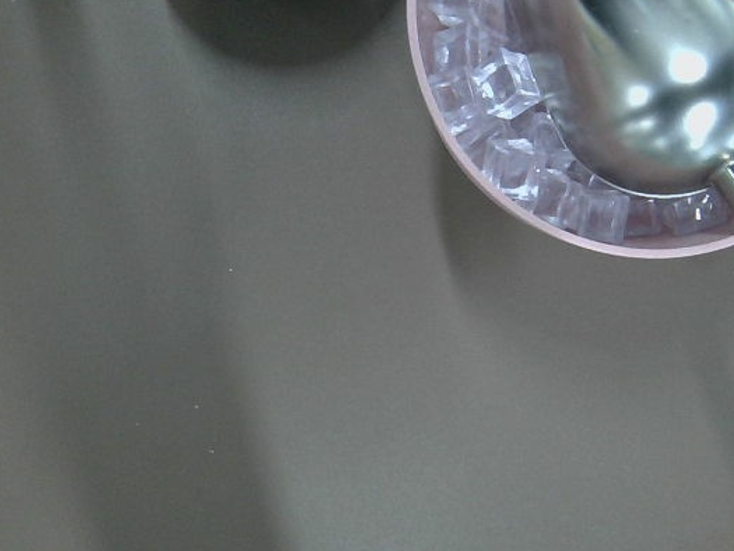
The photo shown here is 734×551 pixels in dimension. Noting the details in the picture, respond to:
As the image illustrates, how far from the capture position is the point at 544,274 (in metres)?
0.35

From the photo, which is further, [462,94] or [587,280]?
[587,280]

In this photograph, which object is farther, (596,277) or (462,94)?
(596,277)

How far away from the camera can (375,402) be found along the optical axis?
34.6 cm

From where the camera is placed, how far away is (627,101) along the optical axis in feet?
0.88

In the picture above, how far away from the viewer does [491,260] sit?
34.9 cm

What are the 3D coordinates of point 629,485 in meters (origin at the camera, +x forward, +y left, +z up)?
(0.343, -0.143, -0.115)

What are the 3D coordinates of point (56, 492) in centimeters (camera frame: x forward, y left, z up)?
(34.5, 16.4, -11.5)

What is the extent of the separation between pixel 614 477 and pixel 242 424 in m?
0.20

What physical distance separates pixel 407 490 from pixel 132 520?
0.15 m

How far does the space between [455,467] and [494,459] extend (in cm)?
2.2

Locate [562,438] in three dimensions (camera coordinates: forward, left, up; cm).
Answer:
(34.4, -10.6, -8.8)

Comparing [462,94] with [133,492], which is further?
[133,492]

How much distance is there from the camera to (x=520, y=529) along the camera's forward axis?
1.123 ft

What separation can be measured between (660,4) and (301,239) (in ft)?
0.66

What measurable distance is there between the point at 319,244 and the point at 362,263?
2.6 centimetres

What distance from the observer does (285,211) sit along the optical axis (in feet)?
1.15

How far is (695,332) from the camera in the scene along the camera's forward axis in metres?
0.35

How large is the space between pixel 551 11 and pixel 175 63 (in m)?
0.20

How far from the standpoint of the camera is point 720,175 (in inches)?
10.18

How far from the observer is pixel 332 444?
1.131ft
